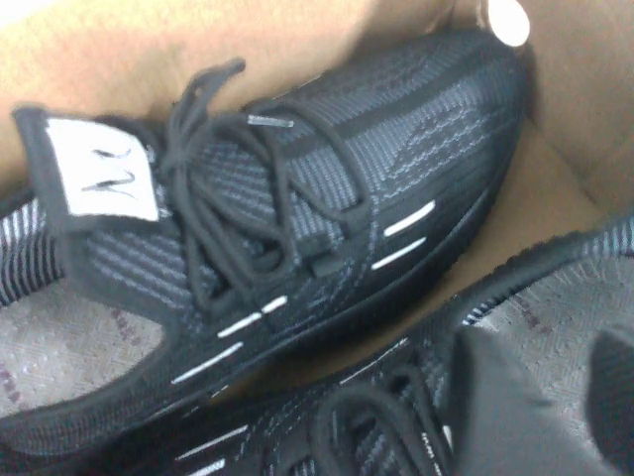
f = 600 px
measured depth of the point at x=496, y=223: 26cm
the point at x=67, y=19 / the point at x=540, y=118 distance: 19cm
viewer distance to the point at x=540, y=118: 26cm
